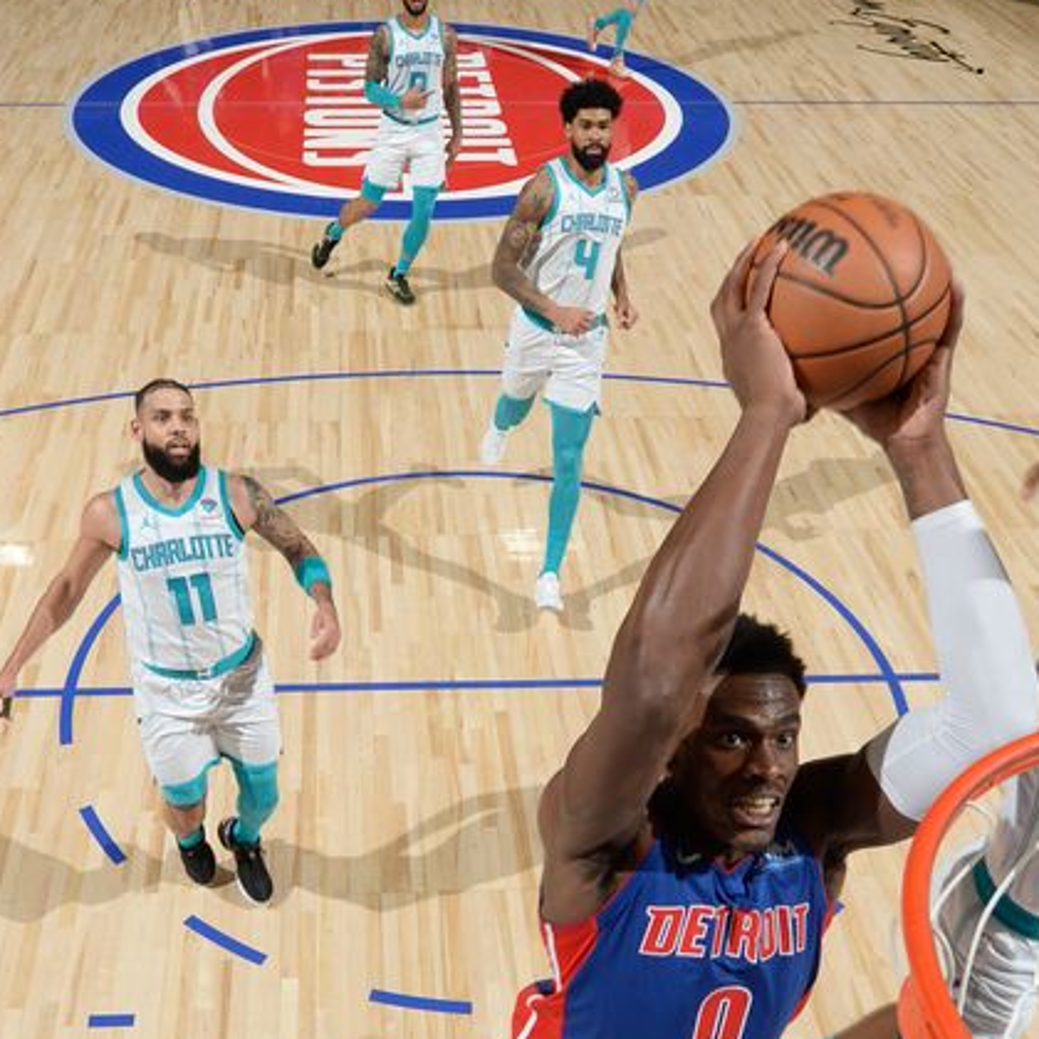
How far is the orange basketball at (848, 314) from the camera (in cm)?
195.1
